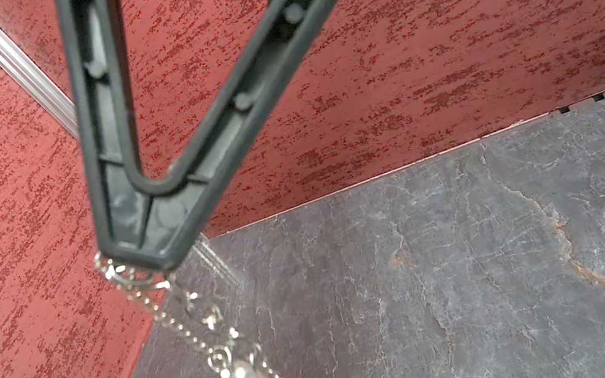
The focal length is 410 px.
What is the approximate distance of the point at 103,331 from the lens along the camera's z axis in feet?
2.172

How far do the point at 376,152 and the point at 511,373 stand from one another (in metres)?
0.368

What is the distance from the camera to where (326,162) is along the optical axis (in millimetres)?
717

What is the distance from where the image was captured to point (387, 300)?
48.9 centimetres

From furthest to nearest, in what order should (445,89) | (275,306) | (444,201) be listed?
1. (445,89)
2. (275,306)
3. (444,201)

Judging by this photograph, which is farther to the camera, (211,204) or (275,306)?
(275,306)

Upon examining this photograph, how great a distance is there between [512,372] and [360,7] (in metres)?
0.398

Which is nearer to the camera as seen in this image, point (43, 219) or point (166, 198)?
point (166, 198)

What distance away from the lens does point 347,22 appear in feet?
1.845

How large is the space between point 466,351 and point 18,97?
0.742 meters

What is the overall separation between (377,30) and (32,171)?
0.580 meters

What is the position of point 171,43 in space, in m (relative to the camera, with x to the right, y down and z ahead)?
(-0.203, -0.210, 0.603)

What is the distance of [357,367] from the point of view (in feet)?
1.484

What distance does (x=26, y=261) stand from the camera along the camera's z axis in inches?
22.80

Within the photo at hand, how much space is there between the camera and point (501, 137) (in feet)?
1.846

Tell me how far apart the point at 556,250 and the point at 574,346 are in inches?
3.42

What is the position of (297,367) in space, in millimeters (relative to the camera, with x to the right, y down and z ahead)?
(-11, 191, 489)

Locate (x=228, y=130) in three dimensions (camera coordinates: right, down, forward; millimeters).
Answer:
(-13, -10, 71)

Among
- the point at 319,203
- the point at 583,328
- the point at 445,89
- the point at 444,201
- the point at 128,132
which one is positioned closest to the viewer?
the point at 128,132

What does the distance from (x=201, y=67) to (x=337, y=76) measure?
0.671 feet

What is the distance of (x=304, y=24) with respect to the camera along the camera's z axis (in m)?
0.070

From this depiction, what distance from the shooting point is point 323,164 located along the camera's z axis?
2.373ft
